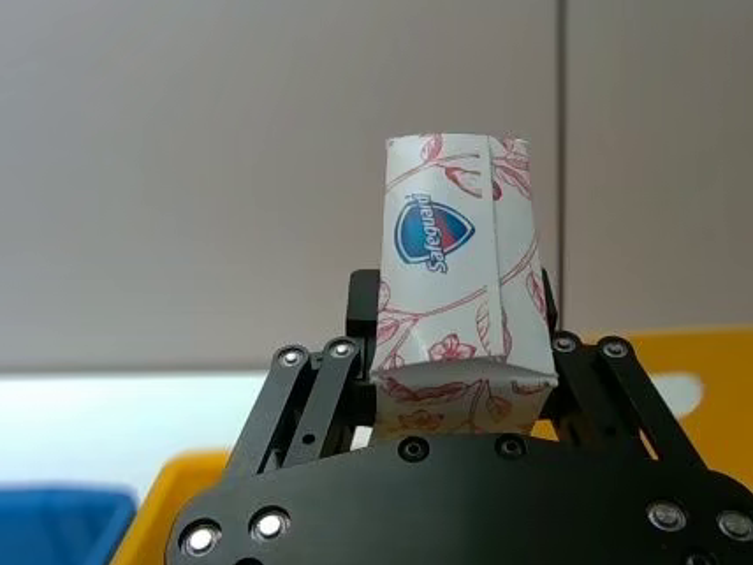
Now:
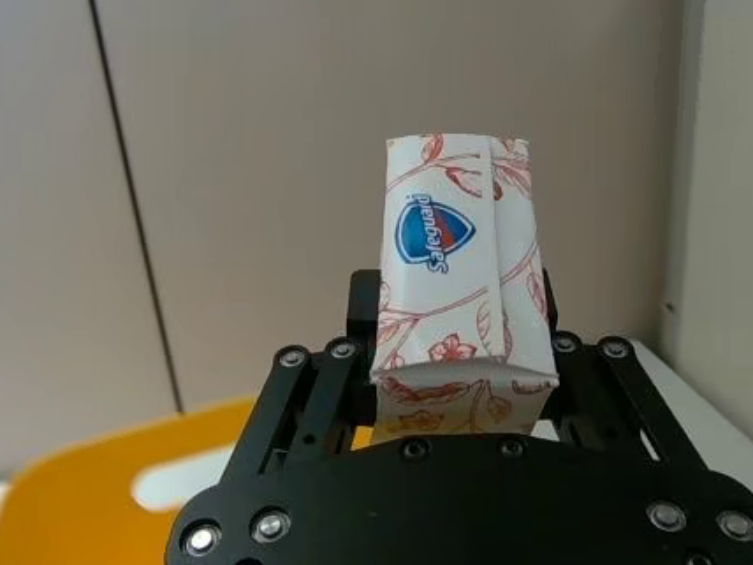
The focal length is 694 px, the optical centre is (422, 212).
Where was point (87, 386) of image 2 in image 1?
hidden
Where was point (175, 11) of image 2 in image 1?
out of view
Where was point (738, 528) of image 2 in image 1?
on the gripper
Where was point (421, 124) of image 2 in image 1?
out of view
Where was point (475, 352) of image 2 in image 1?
moved
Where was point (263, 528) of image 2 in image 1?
on the gripper
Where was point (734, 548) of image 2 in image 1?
on the gripper
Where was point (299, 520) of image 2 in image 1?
on the gripper
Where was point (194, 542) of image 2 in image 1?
on the gripper
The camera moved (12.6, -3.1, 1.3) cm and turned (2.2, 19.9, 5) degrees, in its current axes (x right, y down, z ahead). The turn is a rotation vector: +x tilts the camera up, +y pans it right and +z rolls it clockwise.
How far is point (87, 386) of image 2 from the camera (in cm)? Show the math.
Match in image 1: hidden, so can't triangulate
Depth by eye ≈ 48.2 cm
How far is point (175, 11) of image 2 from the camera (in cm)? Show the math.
Match in image 1: out of view, so can't triangulate
Depth by eye ≈ 39.6 cm
